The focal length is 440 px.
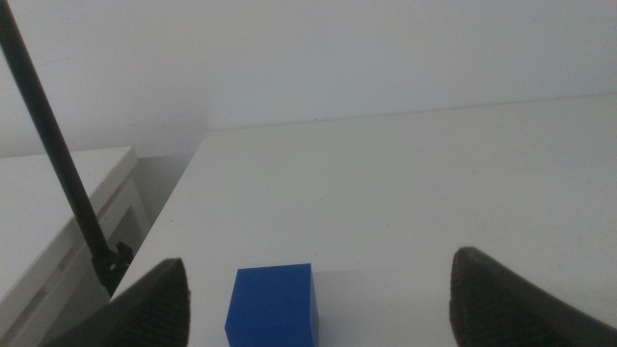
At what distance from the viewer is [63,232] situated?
0.464m

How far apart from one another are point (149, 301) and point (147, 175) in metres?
0.644

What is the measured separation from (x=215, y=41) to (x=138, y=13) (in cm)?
10.3

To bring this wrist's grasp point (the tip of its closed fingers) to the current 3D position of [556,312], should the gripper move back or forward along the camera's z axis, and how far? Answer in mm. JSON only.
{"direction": "back", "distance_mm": 38}

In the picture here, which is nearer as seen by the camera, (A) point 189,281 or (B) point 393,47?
(A) point 189,281

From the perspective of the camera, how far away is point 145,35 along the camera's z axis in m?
0.584

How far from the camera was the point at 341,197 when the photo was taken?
1.501 feet

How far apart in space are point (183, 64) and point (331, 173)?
0.267 metres

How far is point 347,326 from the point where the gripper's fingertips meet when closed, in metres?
0.206

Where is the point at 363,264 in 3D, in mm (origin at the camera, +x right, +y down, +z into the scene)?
(46, 76, 363)

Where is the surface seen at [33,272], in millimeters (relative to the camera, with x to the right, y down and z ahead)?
(-260, 93, 414)

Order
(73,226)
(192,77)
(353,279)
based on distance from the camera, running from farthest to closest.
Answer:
(192,77)
(73,226)
(353,279)

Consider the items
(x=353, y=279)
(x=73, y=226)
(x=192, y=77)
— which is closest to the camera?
(x=353, y=279)

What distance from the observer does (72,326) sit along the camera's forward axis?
18.91 inches

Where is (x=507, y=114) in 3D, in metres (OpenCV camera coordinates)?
(0.262, -0.078, 0.577)

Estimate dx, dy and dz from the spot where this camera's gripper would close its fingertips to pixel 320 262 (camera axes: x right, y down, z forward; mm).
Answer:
(7, 45, 252)

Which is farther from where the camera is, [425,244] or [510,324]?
[425,244]

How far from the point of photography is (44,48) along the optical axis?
0.602 meters

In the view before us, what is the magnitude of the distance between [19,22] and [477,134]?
0.616 metres

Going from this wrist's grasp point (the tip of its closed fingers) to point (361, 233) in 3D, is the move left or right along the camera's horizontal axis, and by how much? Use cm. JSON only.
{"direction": "right", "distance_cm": 4.4}

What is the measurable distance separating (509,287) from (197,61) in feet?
1.875

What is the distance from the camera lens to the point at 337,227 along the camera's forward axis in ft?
1.351

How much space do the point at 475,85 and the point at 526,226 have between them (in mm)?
277

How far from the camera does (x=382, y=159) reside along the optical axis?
516 mm

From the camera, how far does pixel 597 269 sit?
0.321 meters

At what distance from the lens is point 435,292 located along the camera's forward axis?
324 millimetres

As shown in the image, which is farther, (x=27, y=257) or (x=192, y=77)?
(x=192, y=77)
